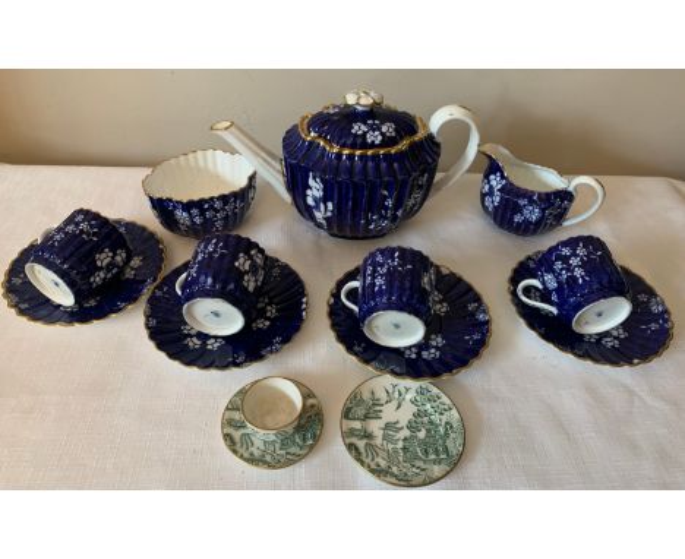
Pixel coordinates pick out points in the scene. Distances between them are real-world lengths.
A straight line from pixel 116,365 to pixel 101,368 would be 1.2 cm long.
The estimated depth of the teapot at 359,163 from the camera is 60.0 cm.
The teapot lid has a depth from the camera of 60.8 cm.
As far as I can tell, pixel 116,365 is 58.6 cm from the camera.
The distance between the camera and the green transfer-print saucer at 403,430 comes out to 55.3 cm.
Measured point to point, the teapot at 359,163 and the green transfer-print saucer at 403,430 are 23.7 cm apart.
